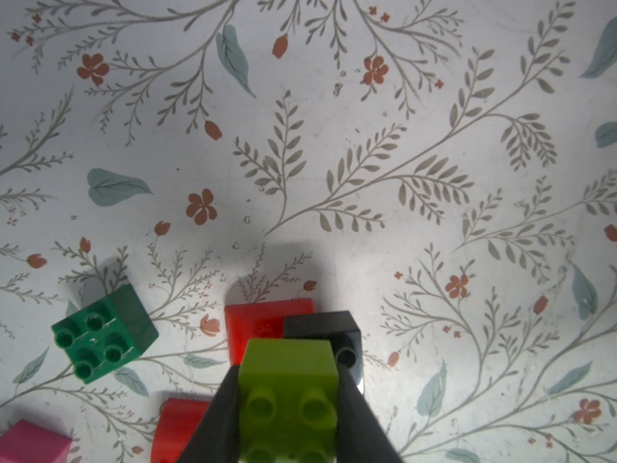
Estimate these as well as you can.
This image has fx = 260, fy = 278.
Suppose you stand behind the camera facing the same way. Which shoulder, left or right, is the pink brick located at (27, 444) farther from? Right.
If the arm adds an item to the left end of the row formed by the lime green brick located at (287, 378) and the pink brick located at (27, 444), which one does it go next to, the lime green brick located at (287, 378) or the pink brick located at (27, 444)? The pink brick.
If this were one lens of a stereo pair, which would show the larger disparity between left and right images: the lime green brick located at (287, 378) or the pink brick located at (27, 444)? The lime green brick.
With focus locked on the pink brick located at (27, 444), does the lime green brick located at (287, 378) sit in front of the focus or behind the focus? In front of the focus.
